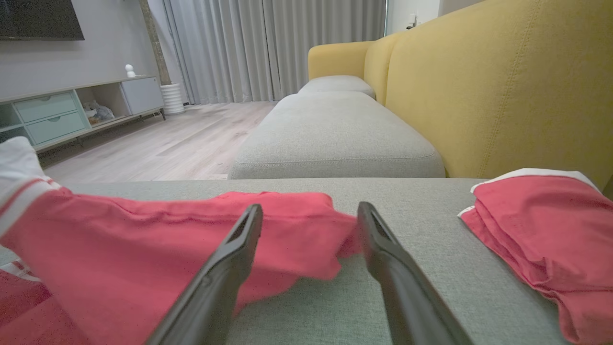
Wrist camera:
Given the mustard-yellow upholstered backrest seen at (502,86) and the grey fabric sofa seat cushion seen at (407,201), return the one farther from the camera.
the mustard-yellow upholstered backrest
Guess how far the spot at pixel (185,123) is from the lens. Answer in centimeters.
about 252.5 centimeters
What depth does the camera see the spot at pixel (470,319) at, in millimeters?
about 167 millimeters
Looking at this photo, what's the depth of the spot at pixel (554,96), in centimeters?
about 39.4 centimeters
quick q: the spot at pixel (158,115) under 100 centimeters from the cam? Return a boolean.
false
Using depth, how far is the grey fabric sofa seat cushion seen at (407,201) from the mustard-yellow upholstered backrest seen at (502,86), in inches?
about 13.2 inches
